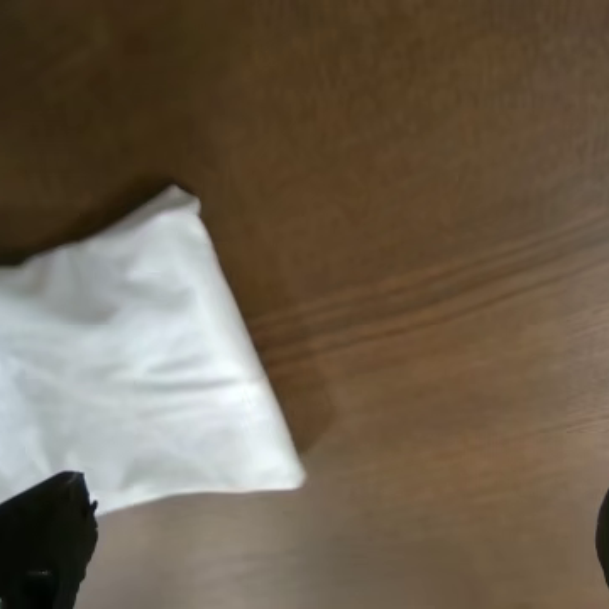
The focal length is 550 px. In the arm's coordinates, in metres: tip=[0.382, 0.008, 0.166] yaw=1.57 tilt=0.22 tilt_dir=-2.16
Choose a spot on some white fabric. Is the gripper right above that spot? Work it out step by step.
White fabric: pixel (66, 362)
Spot straight below the gripper: (417, 266)
Gap right in the image ~ -0.198 m
Gap up in the image ~ -0.066 m
Image right, in the arm's axes = (cos(yaw), sin(yaw)) = (cos(1.57), sin(1.57)) = (0.001, 1.000)
Image up, in the arm's axes = (-sin(yaw), cos(yaw)) = (-1.000, 0.001)
Move = gap right * image right + gap up * image up = -0.198 * (0.001, 1.000) + (-0.066) * (-1.000, 0.001) = (0.066, -0.198) m
New position = tip + move = (0.382, 0.008) + (0.066, -0.198) = (0.448, -0.190) m
Length of the move = sqrt(0.066**2 + (-0.198)**2) = 0.209 m
Lined up (within 0.02 m)? 0.209 >= 0.02, so no
